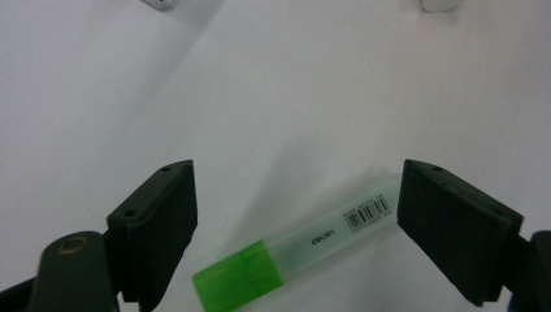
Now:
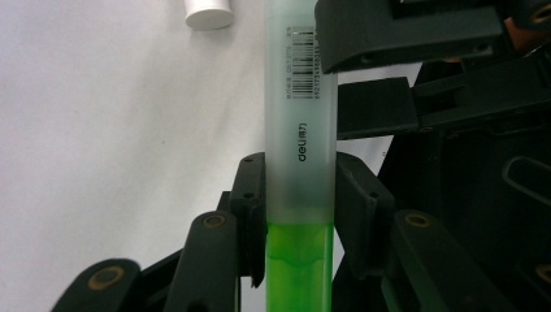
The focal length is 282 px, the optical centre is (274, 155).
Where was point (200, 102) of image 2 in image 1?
[426, 72]
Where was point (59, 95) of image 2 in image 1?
[302, 57]
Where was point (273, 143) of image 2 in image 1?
moved
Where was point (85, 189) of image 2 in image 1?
[310, 140]
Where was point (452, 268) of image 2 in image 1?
on the gripper
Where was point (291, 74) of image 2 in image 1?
moved
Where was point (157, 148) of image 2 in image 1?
[382, 111]
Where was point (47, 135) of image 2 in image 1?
[287, 88]
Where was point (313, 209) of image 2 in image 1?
moved
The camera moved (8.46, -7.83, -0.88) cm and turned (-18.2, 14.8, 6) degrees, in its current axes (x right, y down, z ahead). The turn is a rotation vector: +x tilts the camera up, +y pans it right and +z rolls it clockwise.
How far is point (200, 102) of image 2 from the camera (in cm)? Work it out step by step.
In image 1: (426, 72)
Lens distortion: small
Without the rotation = (426, 72) rotated by (18.2, -14.8, -6) degrees = (343, -38)
Parallax in x = 343 − 200 = 143 px
Pixels from centre = 343 − 274 = 69 px
Depth = (focal length × move right − pixels from centre × move ahead) / parallax = (282 × 8.46 − 69 × (-0.88)) / 143 = (2385.72 − (-60.72)) / 143 = 2446.44 / 143 = 17.1 cm
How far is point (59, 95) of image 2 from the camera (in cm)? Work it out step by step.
In image 1: (302, 57)
Lens distortion: small
Without the rotation = (302, 57) rotated by (18.2, -14.8, -6) degrees = (208, -62)
Parallax in y = -62 − 95 = -157 px
Pixels from centre = -62 − 155 = -217 px
Depth = (focal length × move down − pixels from centre × move ahead) / parallax = (282 × (-7.83) − (-217) × (-0.88)) / (-157) = (-2208.06 − 190.96) / (-157) = -2399.02 / (-157) = 15.3 cm
